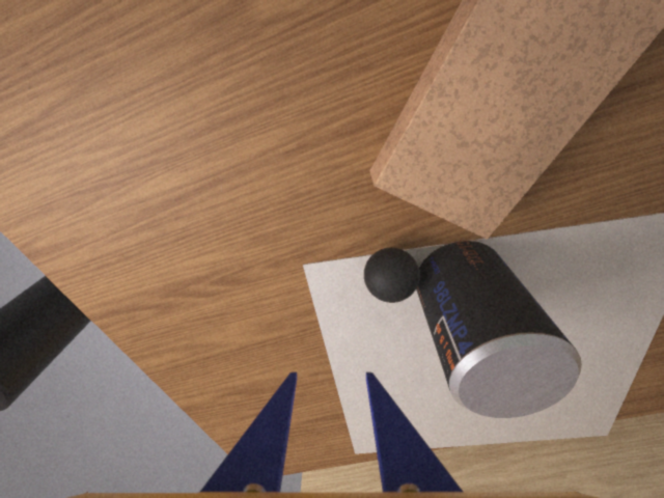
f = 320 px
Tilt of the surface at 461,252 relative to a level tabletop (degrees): 90°
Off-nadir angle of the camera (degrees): 31°
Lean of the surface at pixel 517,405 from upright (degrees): 90°
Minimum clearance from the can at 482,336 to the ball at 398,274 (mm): 5mm
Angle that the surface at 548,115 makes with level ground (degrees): 0°
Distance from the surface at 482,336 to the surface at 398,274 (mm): 71mm
